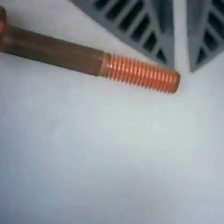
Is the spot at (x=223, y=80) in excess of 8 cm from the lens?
yes
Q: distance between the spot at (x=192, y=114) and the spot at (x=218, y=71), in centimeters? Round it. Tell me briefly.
5 cm
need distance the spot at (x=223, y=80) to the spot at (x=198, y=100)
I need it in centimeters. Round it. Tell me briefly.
Close to 3 cm.
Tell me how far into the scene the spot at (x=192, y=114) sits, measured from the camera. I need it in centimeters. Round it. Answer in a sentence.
The camera is 19 cm from the spot at (x=192, y=114).
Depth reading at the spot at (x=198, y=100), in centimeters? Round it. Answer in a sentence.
I'd estimate 19 cm.
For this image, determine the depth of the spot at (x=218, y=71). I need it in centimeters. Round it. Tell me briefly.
Maybe 19 cm.
